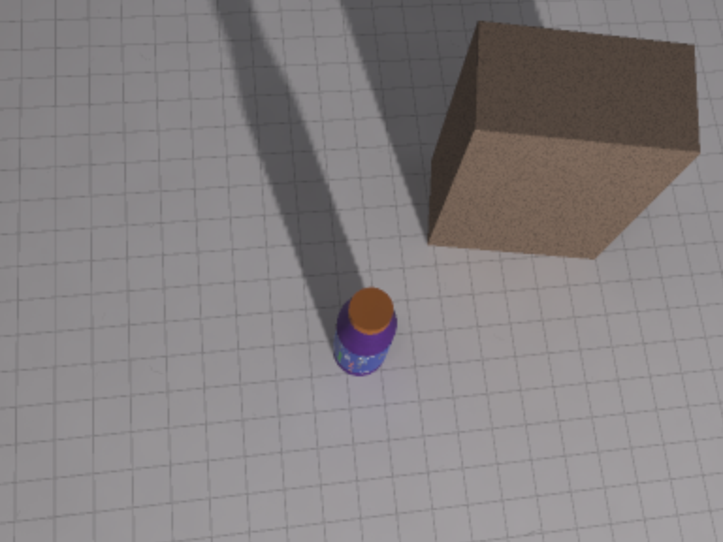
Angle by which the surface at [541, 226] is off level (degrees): 90°
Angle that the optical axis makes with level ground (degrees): 73°
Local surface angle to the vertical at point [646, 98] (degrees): 90°
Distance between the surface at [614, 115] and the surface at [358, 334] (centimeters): 22.7cm
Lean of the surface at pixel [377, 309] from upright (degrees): 90°
